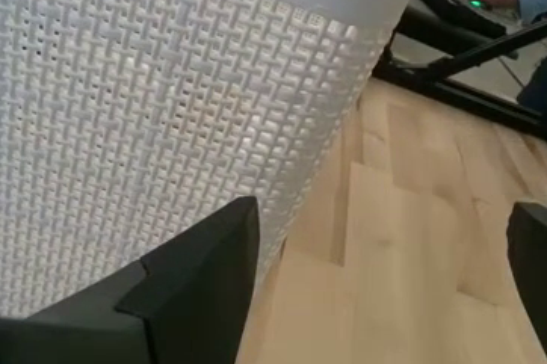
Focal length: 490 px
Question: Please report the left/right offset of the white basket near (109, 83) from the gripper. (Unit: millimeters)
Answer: From here, 77mm to the left.

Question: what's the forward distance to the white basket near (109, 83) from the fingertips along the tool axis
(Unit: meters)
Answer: The white basket near (109, 83): 0.040m.

